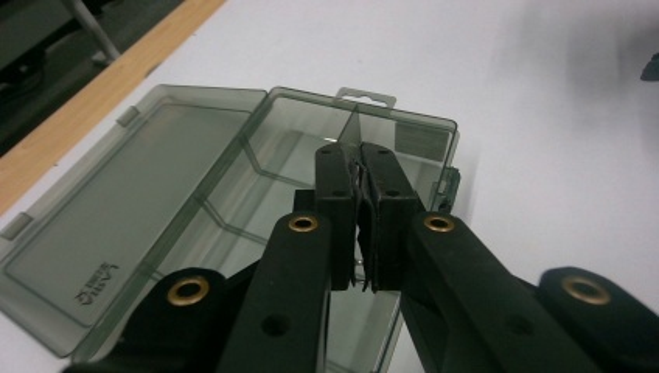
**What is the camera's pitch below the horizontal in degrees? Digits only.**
54

